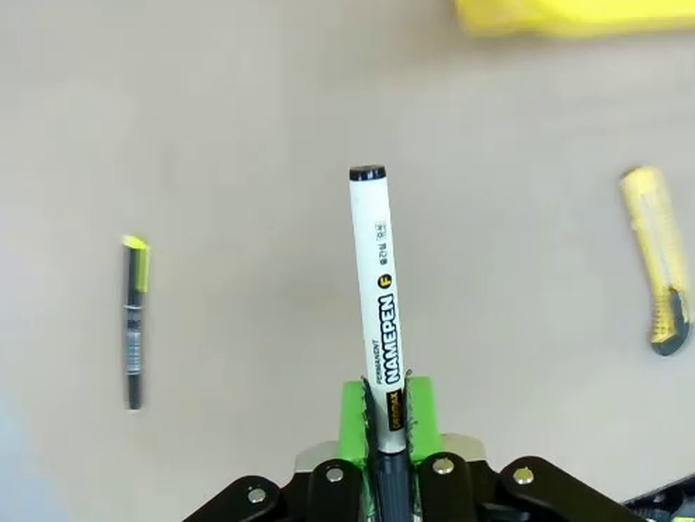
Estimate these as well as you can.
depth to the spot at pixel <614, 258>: 33.2 centimetres
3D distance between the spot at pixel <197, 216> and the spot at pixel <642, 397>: 37.4 centimetres
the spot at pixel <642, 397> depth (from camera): 35.9 centimetres
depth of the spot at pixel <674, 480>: 37.9 centimetres
